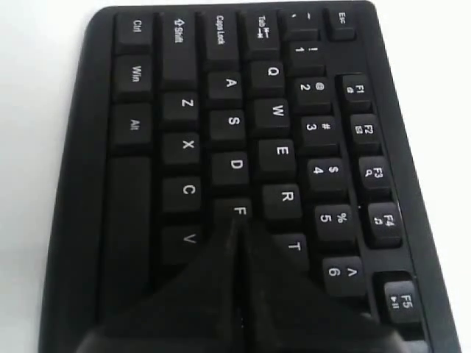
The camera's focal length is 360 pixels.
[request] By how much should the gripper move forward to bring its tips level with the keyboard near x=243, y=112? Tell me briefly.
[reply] Around 5 cm to go.
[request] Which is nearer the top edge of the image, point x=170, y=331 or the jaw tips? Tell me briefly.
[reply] The jaw tips are closer to the top edge than point x=170, y=331.
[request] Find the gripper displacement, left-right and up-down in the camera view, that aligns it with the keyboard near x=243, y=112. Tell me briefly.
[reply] Shift it 0 cm to the right and 4 cm up.
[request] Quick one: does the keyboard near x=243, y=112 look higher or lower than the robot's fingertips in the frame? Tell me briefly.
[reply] In the frame, the keyboard near x=243, y=112 appears higher than the robot's fingertips.
